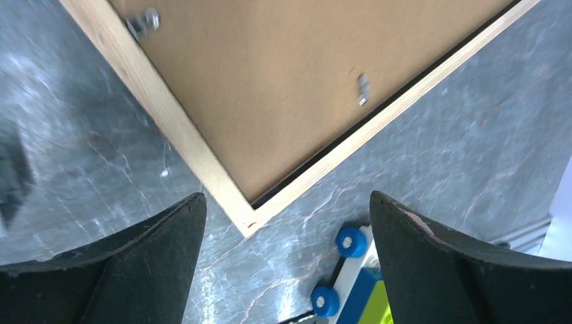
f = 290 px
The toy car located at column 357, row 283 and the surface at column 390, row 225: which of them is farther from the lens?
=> toy car located at column 357, row 283
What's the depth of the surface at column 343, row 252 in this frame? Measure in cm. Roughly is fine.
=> 27
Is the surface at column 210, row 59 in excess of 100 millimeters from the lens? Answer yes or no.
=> yes
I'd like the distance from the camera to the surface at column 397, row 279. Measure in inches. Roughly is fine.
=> 4
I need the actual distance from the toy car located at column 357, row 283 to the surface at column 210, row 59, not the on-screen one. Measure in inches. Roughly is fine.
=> 9
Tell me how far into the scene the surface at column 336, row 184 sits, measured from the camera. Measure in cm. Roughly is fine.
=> 25
